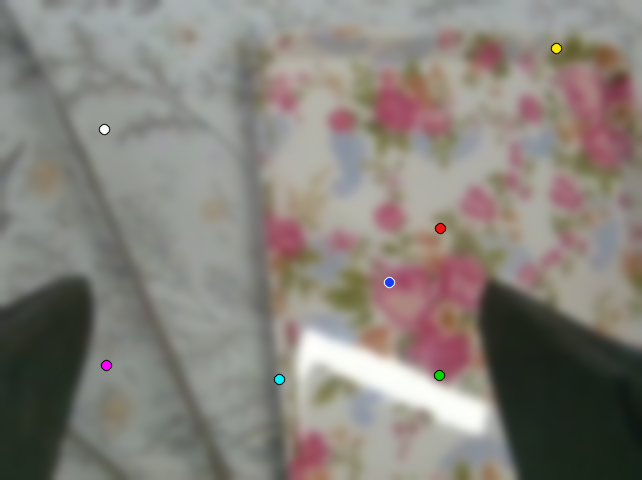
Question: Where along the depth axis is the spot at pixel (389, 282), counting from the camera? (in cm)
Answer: 32.5cm

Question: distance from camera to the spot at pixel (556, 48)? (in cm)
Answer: 36.8cm

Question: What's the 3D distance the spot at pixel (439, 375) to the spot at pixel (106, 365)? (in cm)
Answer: 15.4cm

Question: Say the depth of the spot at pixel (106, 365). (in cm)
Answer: 28.6cm

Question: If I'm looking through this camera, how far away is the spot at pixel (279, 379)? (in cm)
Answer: 29.5cm

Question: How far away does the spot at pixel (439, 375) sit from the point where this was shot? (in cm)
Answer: 32.3cm

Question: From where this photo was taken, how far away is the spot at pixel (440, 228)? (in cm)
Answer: 33.7cm

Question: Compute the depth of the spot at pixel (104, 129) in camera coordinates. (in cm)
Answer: 30.4cm

